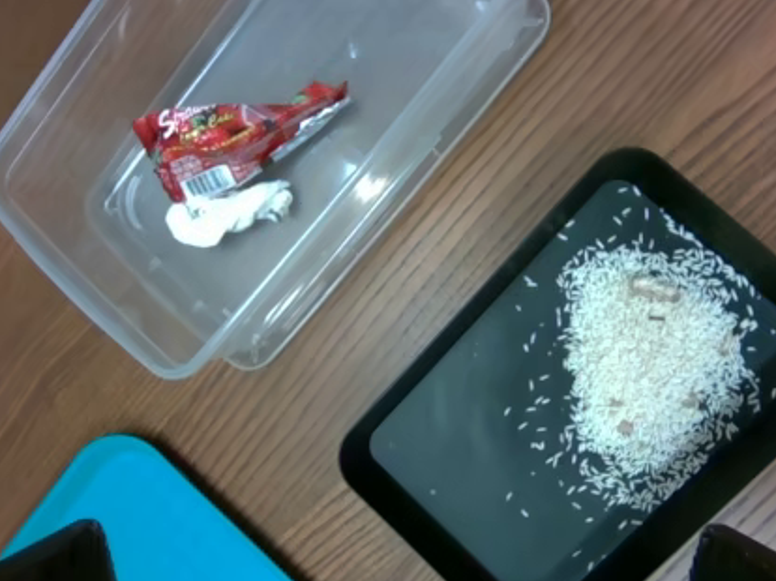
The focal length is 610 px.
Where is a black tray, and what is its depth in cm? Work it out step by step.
Position in the image: (432, 465)
Endpoints: (432, 566), (756, 242)
Apparent size = sqrt((756 - 432)**2 + (566 - 242)**2) = 458 px
Real size ~ 29.4 cm
Distance from the camera = focal length * real size / apparent size = 610 * 29.4 / 458 = 39.2 cm
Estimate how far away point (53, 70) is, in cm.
34.9
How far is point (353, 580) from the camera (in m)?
0.431
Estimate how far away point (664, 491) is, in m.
0.388
